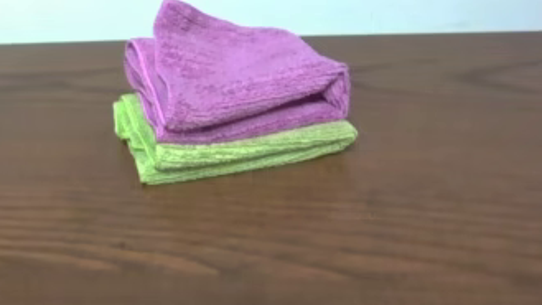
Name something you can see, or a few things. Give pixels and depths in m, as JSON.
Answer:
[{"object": "folded lime-green microfibre cloth", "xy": [219, 152], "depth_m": 0.372}, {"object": "dark wood-grain table", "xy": [137, 287], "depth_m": 0.294}, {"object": "square magenta-purple terry cloth", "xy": [236, 73], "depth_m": 0.383}]

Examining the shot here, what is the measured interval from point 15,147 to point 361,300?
0.964 feet

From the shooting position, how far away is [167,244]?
324 millimetres

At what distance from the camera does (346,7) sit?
63.4cm

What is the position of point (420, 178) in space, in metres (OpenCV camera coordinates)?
(0.100, 0.019, 0.389)

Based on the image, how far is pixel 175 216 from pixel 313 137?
11.5 centimetres

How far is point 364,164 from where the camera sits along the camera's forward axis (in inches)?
15.82

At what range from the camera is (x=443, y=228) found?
0.35m

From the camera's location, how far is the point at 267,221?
13.62 inches

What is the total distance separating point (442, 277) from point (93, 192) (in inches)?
9.07

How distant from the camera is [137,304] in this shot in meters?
0.28

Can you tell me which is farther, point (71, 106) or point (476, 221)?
point (71, 106)

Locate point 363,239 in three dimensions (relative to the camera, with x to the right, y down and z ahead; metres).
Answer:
(0.054, 0.053, 0.336)

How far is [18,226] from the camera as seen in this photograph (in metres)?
0.33

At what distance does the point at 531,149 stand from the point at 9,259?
0.37m

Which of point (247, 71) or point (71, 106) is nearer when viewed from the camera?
point (247, 71)

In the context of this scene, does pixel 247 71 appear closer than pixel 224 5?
Yes

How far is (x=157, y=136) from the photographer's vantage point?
1.168ft
